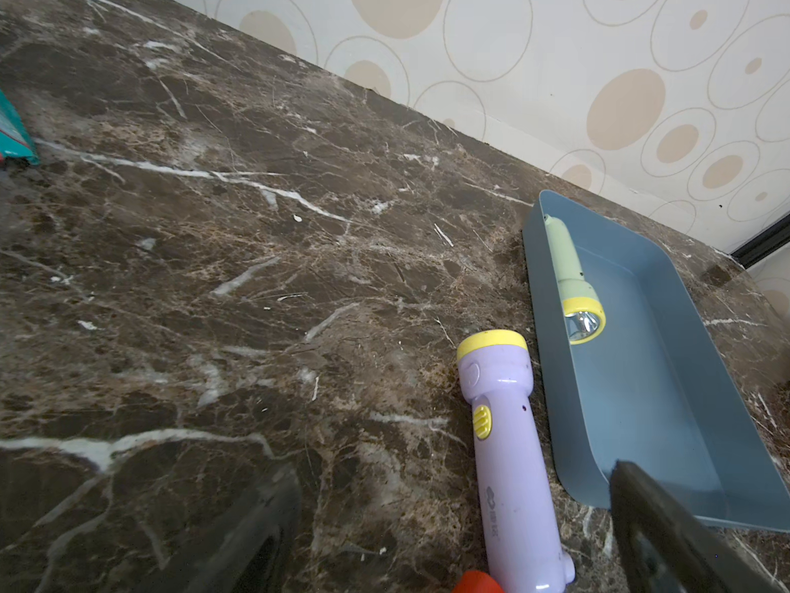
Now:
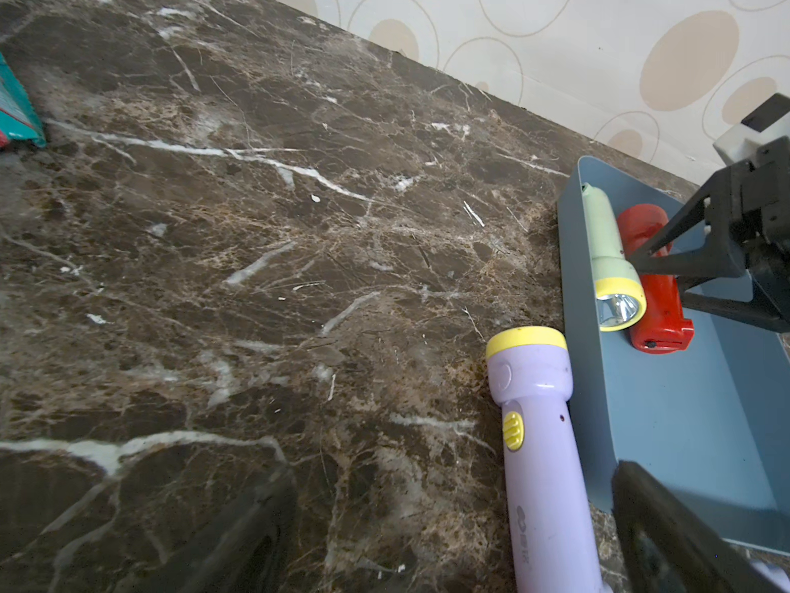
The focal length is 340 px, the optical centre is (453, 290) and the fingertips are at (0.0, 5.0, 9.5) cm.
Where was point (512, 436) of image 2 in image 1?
[481, 426]
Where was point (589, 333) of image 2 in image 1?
[560, 346]
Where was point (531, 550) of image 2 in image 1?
[499, 524]
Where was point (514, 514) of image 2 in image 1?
[484, 495]
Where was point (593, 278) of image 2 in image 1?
[561, 298]
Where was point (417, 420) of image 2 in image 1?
[395, 418]
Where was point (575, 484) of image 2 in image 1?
[536, 465]
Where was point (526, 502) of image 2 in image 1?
[494, 482]
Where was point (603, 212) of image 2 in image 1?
[564, 239]
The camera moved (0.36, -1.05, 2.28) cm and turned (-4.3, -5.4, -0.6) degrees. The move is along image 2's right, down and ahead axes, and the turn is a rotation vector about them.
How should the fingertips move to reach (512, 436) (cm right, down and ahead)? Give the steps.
Same point in image 1: (481, 426)
Lens distortion: small
Corrected for the turn = (481, 426) rotated by (4.3, 5.4, 0.6) degrees = (511, 399)
Disparity in y = 399 - 436 = -37 px
Pixels from centre = 399 - 290 = 109 px
Depth = (focal length · move down - pixels from centre · move ahead) / disparity = (340 · (-1.05) - 109 · 2.28) / (-37) = (-357 - 248.52) / (-37) = -605.52 / (-37) = 16.4 cm
Right of the camera ≈ 2.8 cm
Down from the camera ≈ 6.6 cm
From the fingertips = (right, down, depth) - fingertips = (2.8, 6.6, 16.4) - (0.0, 5.0, 9.5) = (2.8, 1.6, 6.9) cm
Would the fingertips close on that exact spot? no
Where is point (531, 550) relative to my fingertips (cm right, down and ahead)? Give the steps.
Same point in image 1: (499, 524)
Lens distortion: small
Corrected for the turn = (499, 524) rotated by (4.3, 5.4, 0.6) degrees = (527, 492)
Disparity in y = 492 - 550 = -58 px
Pixels from centre = 492 - 290 = 202 px
Depth = (focal length · move down - pixels from centre · move ahead) / disparity = (340 · (-1.05) - 202 · 2.28) / (-58) = (-357 - 460.56) / (-58) = -817.56 / (-58) = 14.1 cm
Right of the camera ≈ 3.2 cm
Down from the camera ≈ 10.1 cm
From the fingertips = (right, down, depth) - fingertips = (3.2, 10.1, 14.1) - (0.0, 5.0, 9.5) = (3.2, 5.1, 4.6) cm
Would the fingertips close on that exact spot? no
